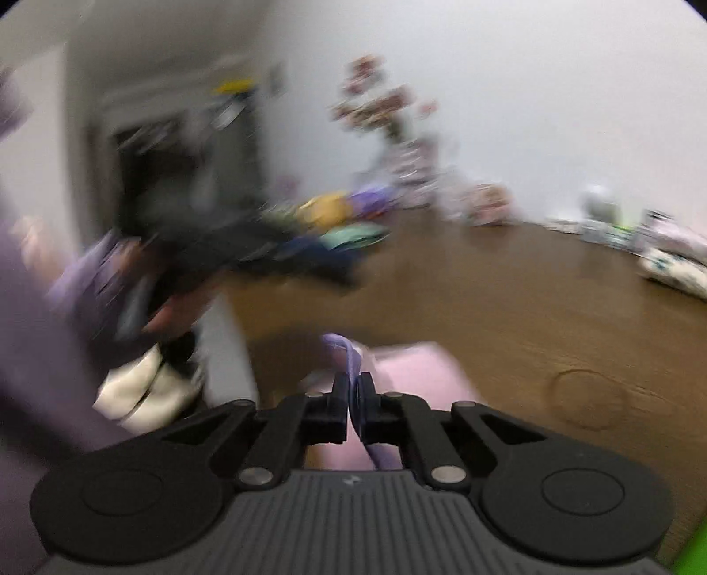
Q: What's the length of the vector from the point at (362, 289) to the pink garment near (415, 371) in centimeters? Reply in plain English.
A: Roughly 20.5 cm in a straight line.
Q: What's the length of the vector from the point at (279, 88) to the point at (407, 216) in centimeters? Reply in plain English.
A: Roughly 206.6 cm in a straight line.
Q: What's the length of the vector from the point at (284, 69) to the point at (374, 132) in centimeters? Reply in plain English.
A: Roughly 131.8 cm in a straight line.
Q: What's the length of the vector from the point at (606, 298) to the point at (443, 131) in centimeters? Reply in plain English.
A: Roughly 87.0 cm in a straight line.
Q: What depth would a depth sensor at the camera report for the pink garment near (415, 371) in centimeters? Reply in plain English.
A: It's 26.5 cm away.
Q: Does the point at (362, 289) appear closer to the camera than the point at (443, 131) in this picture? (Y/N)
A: Y
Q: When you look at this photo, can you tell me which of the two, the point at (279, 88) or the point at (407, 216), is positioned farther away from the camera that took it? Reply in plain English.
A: Probably the point at (279, 88).
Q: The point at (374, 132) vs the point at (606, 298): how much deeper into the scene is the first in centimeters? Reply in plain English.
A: Around 102.5 cm deeper.
